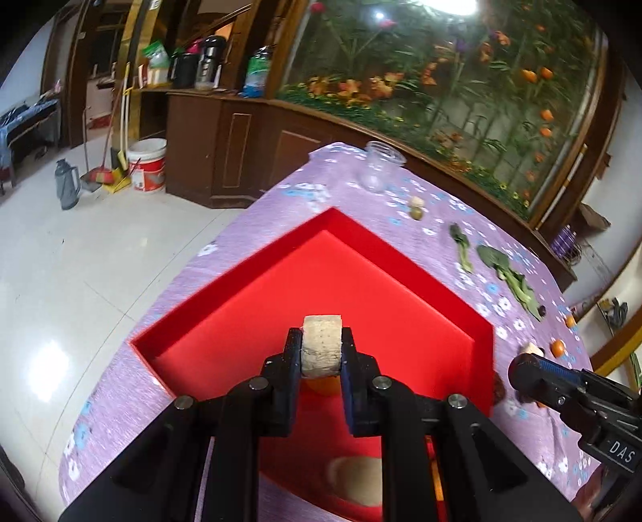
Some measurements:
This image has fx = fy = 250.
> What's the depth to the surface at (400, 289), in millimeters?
262 mm.
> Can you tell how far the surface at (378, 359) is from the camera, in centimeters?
19.0 cm.
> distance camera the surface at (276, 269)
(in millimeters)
217 mm.
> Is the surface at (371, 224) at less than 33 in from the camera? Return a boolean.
True
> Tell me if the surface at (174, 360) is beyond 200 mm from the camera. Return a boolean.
False
